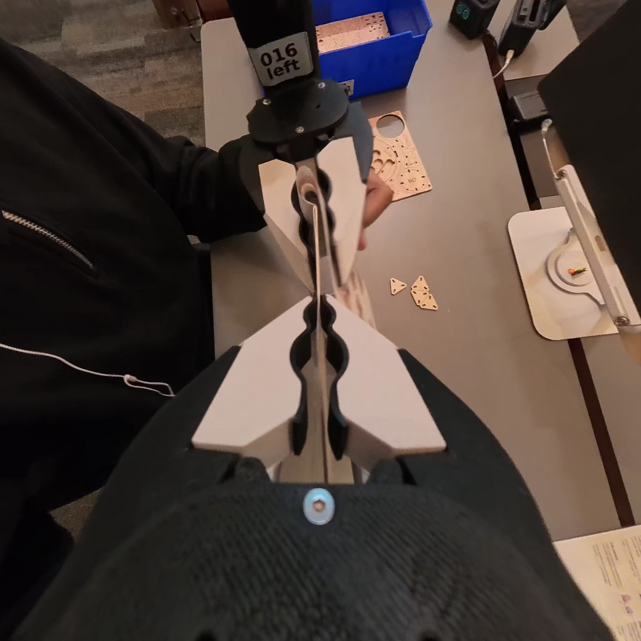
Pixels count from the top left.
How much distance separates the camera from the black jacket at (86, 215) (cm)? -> 27.7 cm
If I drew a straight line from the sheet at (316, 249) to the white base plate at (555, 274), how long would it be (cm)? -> 49.0 cm
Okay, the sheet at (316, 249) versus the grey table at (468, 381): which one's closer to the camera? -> The sheet
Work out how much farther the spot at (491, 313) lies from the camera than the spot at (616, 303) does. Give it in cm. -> 15.0 cm
